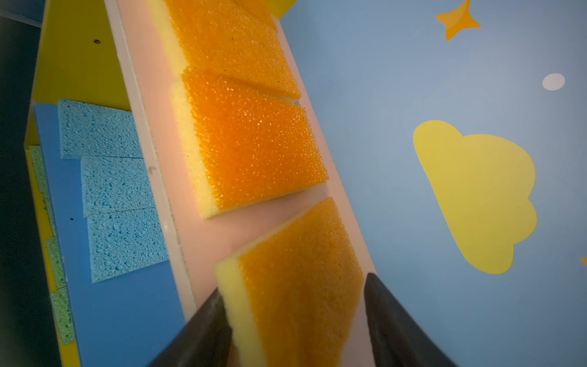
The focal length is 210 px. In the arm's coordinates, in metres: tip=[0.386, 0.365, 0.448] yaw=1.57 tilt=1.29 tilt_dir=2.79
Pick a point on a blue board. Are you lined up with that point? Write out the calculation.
Blue board: pixel (127, 314)
Going straight down, the gripper lands at: (102, 320)
Gap right in the image: about 0.023 m
Gap up in the image: about 0.007 m
Image right, in the arm's axes = (cos(yaw), sin(yaw)) = (cos(1.57), sin(1.57)) = (0.001, 1.000)
Image up, in the arm's axes = (-sin(yaw), cos(yaw)) = (-1.000, 0.001)
Move = gap right * image right + gap up * image up = 0.023 * (0.001, 1.000) + 0.007 * (-1.000, 0.001) = (-0.007, 0.023) m
Goal = tip + move = (0.386, 0.365) + (-0.007, 0.023) = (0.379, 0.388) m
Distance to move = sqrt((-0.007)^2 + 0.023^2) = 0.024 m
Lined up (within 0.02 m)? 0.024 >= 0.02, so no
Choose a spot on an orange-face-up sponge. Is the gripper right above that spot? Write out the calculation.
Orange-face-up sponge: pixel (253, 158)
Going straight down, the gripper lands at: (102, 320)
Gap right in the image: about -0.025 m (as if seen from straight overhead; perspective puts the point's pixel right of the landing spot)
Gap up in the image: about 0.061 m
Image right, in the arm's axes = (cos(yaw), sin(yaw)) = (cos(1.57), sin(1.57)) = (0.001, 1.000)
Image up, in the arm's axes = (-sin(yaw), cos(yaw)) = (-1.000, 0.001)
Move = gap right * image right + gap up * image up = -0.025 * (0.001, 1.000) + 0.061 * (-1.000, 0.001) = (-0.061, -0.025) m
Goal = tip + move = (0.386, 0.365) + (-0.061, -0.025) = (0.325, 0.340) m
Distance to move = sqrt((-0.061)^2 + (-0.025)^2) = 0.066 m
Lined up (within 0.02 m)? 0.066 >= 0.02, so no
